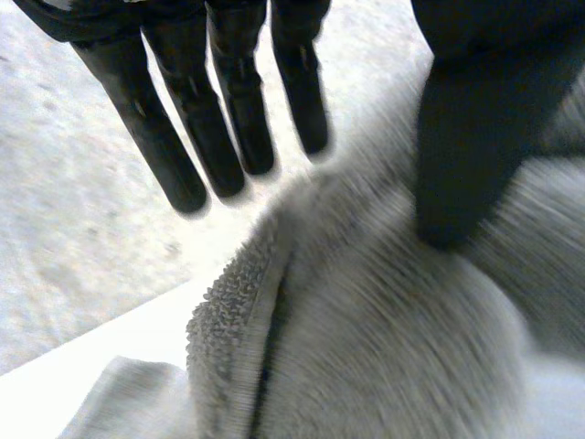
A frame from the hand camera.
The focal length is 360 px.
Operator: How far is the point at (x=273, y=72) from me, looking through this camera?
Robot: That's 81.4 cm.
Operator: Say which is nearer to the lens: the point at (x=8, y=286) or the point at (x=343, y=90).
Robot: Looks like the point at (x=8, y=286).
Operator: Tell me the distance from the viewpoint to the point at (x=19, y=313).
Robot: 51.9 cm.
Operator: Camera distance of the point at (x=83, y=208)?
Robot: About 57.3 cm from the camera.
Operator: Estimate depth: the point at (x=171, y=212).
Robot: I'd estimate 66.5 cm.
